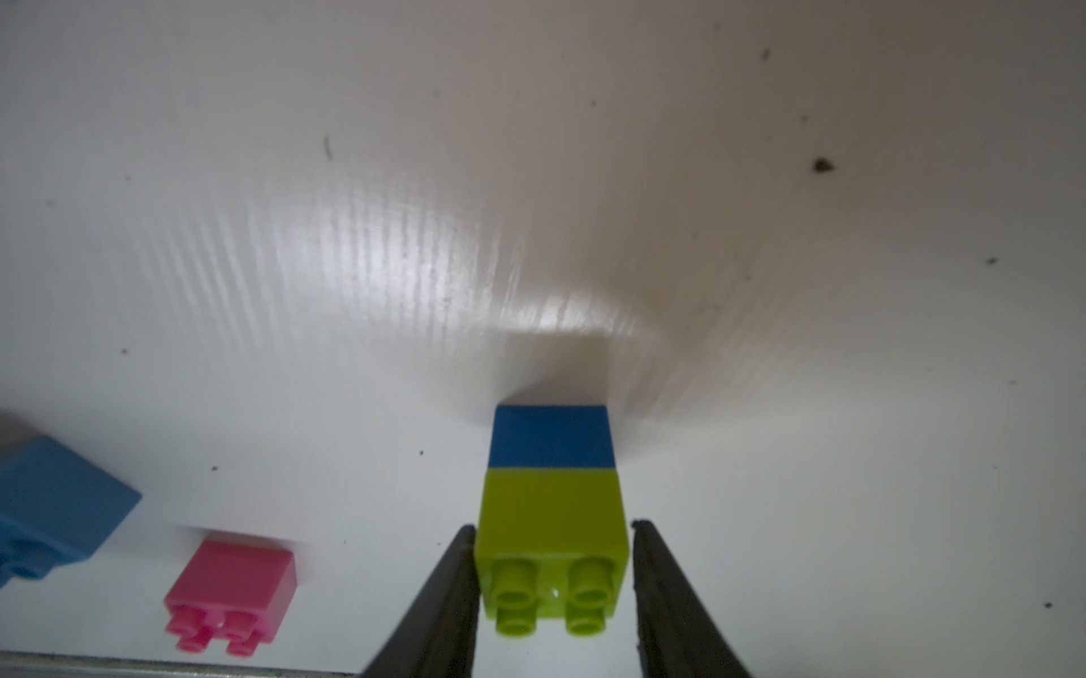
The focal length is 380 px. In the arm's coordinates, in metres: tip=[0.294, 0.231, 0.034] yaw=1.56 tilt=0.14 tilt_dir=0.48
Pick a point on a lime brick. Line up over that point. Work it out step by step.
Lime brick: pixel (551, 523)
Where the gripper would land: (551, 550)
Gap right in the picture ≈ 0.000 m
Gap up in the picture ≈ 0.016 m
Picture right, in the arm's axes = (cos(yaw), sin(yaw)) = (cos(1.56), sin(1.56)) = (0.011, 1.000)
Picture up, in the arm's axes = (-sin(yaw), cos(yaw)) = (-1.000, 0.011)
Move = gap right × picture right + gap up × picture up = 0.000 × (0.011, 1.000) + 0.016 × (-1.000, 0.011) = (-0.016, 0.000) m
Target = tip + move = (0.294, 0.231) + (-0.016, 0.000) = (0.278, 0.231) m
Distance to move = √((-0.016)² + 0.000²) = 0.016 m
Lined up already (within 0.02 m)? 0.016 < 0.02, so yes
